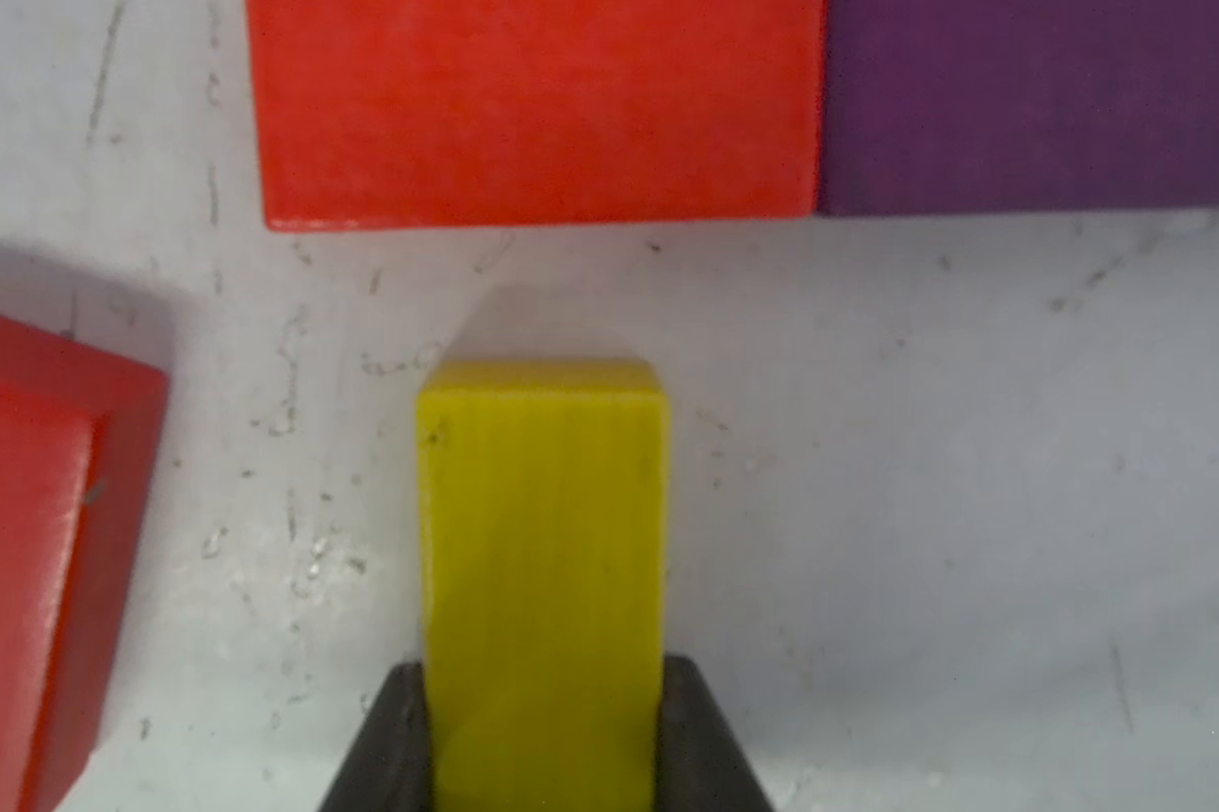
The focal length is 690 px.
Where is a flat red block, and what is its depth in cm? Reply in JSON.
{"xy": [534, 72], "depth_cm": 7.1}
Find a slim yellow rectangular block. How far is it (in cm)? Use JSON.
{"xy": [539, 515], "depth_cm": 7.9}
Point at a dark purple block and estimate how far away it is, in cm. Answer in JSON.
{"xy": [1121, 51], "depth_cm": 6.9}
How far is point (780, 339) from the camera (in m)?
0.090
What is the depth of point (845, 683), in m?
0.099
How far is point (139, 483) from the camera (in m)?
0.093
